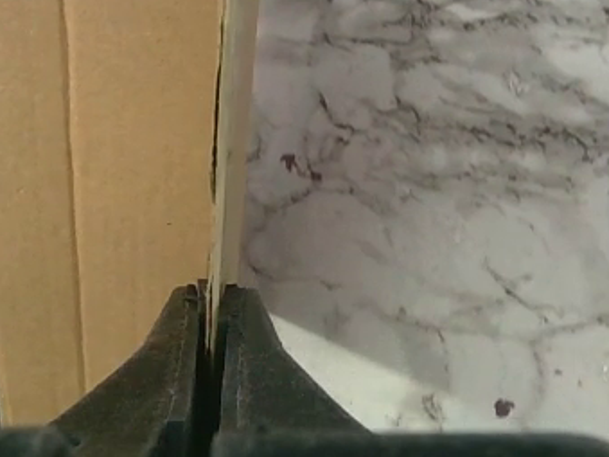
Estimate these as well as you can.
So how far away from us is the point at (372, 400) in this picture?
About 35.4 cm from the camera.
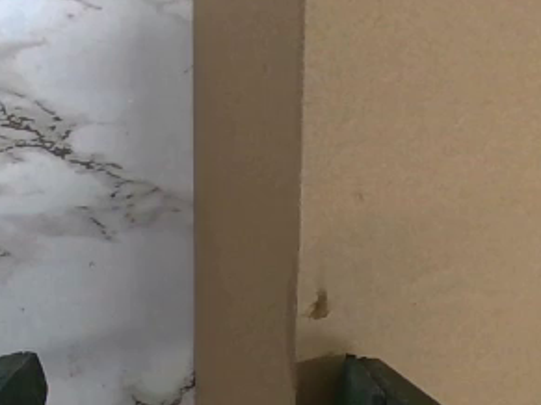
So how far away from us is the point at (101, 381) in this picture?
About 18.9 cm from the camera.
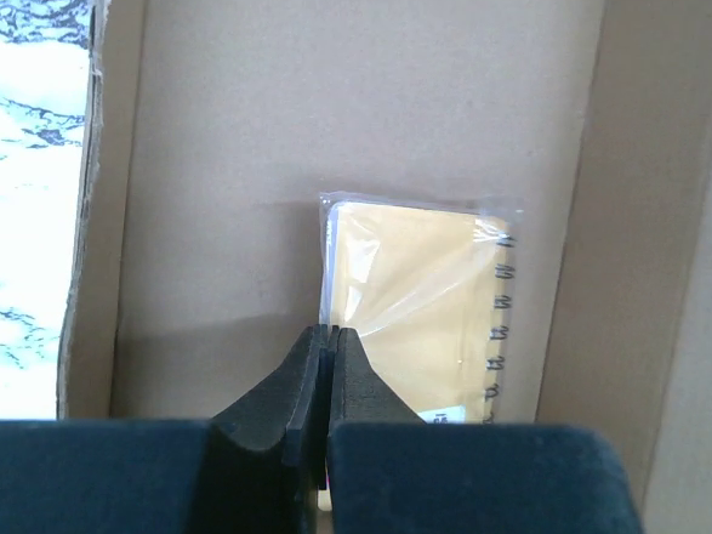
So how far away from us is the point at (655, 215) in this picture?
About 16.8 cm from the camera.
